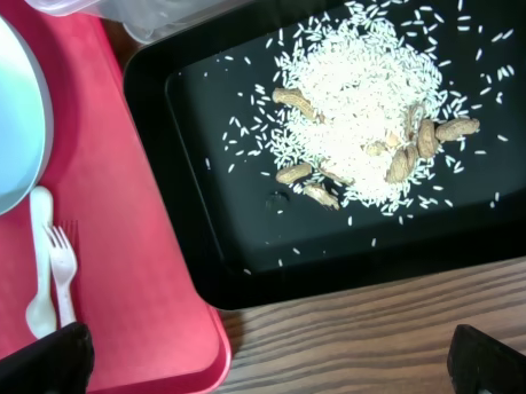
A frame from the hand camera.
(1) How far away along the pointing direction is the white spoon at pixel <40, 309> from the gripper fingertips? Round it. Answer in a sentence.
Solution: The gripper's remaining advance to be level with the white spoon at pixel <40, 309> is 8 inches.
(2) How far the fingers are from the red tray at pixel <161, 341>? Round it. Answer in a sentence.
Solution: Measured from the fingertips, the red tray at pixel <161, 341> is 11 inches away.
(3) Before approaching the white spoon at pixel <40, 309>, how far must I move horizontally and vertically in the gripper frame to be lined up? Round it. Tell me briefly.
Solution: Shift 8 inches left and 6 inches down.
